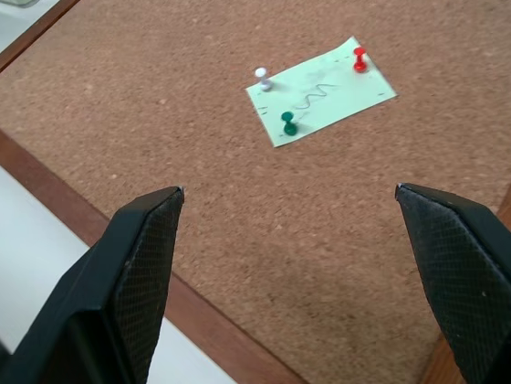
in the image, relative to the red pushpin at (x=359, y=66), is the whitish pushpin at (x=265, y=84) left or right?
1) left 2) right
1
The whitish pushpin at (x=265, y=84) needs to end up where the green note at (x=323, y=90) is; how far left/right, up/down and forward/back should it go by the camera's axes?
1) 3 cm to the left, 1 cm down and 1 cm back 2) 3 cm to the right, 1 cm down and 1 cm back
2
